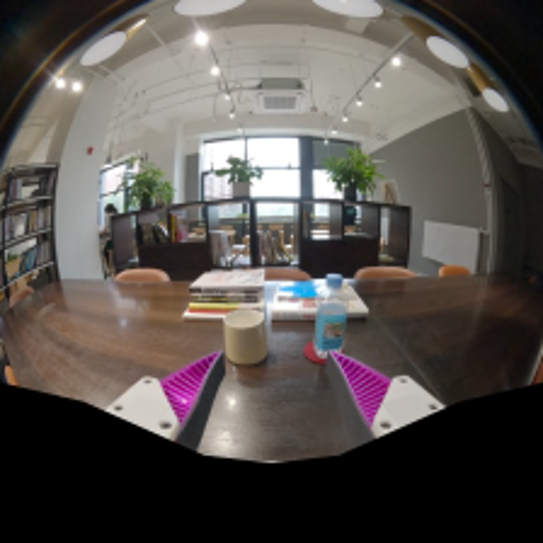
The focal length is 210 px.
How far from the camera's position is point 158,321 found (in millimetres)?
555

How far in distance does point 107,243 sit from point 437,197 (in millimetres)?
5745

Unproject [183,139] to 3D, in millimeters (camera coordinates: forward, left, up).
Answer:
(5040, 2676, 3951)

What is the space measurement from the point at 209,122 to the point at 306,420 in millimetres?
6747

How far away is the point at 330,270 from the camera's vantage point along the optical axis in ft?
5.775

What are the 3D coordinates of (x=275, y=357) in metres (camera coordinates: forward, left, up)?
(0.417, -0.006, -0.180)

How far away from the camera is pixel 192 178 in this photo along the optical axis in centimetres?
563.6

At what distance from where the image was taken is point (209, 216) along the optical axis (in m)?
1.696

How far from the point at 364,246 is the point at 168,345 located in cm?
171.5

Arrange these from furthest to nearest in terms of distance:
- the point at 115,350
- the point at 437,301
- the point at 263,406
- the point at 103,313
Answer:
1. the point at 437,301
2. the point at 103,313
3. the point at 115,350
4. the point at 263,406

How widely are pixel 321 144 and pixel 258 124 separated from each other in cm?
196.5

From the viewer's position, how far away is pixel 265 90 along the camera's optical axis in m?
2.394

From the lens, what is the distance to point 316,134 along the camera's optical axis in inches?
205.20

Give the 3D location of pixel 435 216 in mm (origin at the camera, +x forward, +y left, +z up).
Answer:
(2968, -3043, 1007)

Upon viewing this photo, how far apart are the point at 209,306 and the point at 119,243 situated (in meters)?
1.937

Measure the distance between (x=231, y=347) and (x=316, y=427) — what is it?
0.219m

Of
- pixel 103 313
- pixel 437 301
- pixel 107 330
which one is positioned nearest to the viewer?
pixel 107 330

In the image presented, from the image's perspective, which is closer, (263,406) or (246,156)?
(263,406)

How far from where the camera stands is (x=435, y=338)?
15.98 inches

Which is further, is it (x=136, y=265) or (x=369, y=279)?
(x=136, y=265)

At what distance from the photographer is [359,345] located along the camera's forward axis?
0.436 m

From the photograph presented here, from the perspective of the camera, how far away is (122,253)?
6.156ft
